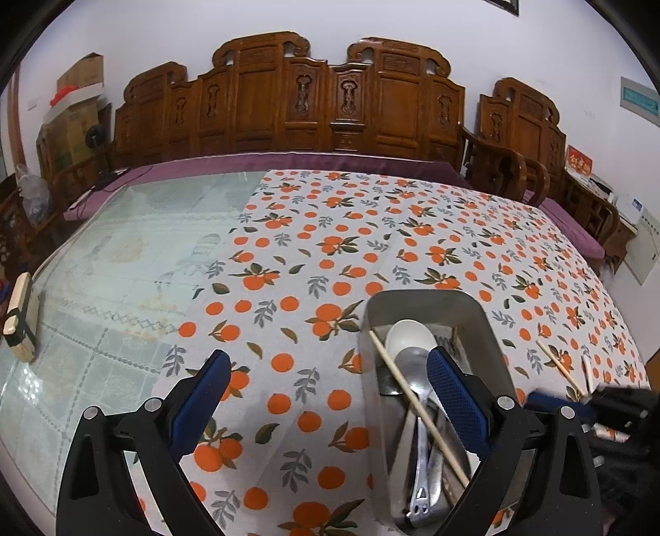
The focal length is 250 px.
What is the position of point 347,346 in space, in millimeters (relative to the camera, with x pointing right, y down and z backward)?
(18, 66, -249)

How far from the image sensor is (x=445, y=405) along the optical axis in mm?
90

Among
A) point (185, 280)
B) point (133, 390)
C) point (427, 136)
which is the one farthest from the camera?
point (427, 136)

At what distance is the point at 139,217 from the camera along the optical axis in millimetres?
442

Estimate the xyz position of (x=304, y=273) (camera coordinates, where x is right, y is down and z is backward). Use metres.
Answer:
(-0.032, -0.009, -0.322)

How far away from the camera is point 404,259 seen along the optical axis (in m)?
0.35

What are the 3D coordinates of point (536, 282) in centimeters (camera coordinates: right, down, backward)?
(35.9, 0.3, -33.4)

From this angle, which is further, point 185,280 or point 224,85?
point 224,85

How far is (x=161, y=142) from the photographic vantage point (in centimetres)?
107.2

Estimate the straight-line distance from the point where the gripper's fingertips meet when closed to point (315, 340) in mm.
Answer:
125

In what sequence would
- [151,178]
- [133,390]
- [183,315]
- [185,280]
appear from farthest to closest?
1. [151,178]
2. [185,280]
3. [183,315]
4. [133,390]

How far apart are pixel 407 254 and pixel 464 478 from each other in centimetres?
30.2

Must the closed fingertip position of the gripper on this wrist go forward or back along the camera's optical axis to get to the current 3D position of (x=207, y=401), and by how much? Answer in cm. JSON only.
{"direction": "back", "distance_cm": 4.7}

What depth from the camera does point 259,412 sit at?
0.19 m

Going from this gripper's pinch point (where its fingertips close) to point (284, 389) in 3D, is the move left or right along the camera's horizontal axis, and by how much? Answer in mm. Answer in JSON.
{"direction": "left", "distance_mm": 40}

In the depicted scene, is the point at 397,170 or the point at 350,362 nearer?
the point at 350,362

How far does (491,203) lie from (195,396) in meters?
0.72

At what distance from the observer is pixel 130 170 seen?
1121 mm

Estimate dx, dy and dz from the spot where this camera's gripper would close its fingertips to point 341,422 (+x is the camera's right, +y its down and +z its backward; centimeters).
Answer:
(1.0, 8.6, -6.1)

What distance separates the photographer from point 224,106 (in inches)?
39.55

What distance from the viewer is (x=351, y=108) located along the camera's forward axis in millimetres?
1010

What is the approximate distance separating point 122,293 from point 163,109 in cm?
138.4

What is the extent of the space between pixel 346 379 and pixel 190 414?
0.17 meters

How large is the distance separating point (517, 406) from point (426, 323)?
0.21 m

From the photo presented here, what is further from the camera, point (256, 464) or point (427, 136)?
point (427, 136)

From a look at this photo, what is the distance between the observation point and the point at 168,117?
100.2cm

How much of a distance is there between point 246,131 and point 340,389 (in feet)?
4.20
